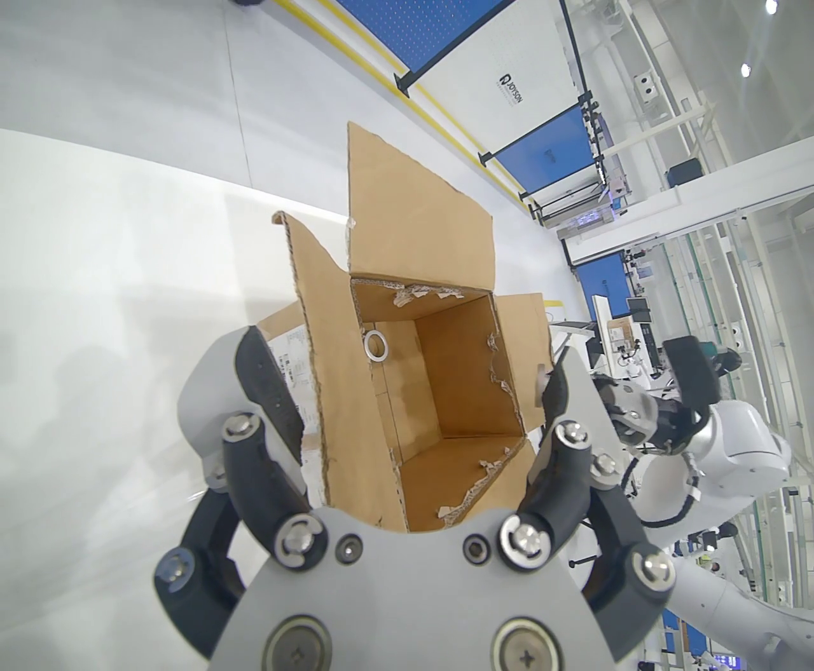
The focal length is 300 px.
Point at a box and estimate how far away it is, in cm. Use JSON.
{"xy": [420, 432], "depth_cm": 50.7}
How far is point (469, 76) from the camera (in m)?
2.130
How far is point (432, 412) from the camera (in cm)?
54.2
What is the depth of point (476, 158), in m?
2.899
